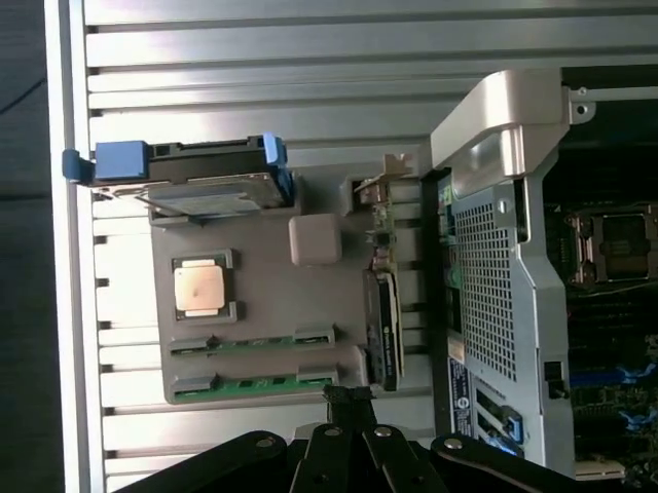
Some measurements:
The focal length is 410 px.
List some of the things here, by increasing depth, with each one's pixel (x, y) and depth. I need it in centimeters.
metal computer case: [499, 145]; 24.0 cm
green RAM stick: [218, 388]; 35.2 cm
green RAM stick: [210, 346]; 35.4 cm
CPU processor: [204, 288]; 35.6 cm

